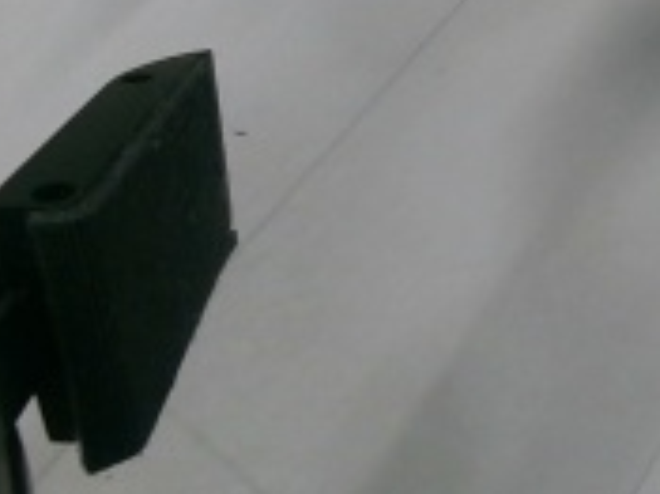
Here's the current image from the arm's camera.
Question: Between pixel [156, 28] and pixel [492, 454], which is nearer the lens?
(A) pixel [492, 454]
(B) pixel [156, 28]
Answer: A

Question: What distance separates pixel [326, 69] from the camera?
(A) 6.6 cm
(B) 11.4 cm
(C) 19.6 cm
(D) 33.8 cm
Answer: C

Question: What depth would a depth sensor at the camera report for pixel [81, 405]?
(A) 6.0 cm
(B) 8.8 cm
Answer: B

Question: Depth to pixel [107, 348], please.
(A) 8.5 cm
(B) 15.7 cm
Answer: A

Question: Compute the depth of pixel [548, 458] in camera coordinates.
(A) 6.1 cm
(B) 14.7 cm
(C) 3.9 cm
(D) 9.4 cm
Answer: B

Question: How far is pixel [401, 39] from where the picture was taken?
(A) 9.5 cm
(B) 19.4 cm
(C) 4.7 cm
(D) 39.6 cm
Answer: B

